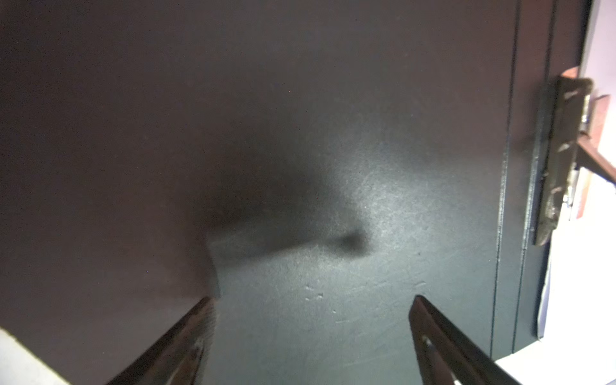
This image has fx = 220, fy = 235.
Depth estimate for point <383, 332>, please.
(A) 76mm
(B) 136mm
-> B
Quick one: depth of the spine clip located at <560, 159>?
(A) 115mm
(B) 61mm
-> A
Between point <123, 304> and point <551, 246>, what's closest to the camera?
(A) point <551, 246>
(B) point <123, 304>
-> B
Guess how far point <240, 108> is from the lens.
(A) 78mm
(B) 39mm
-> A
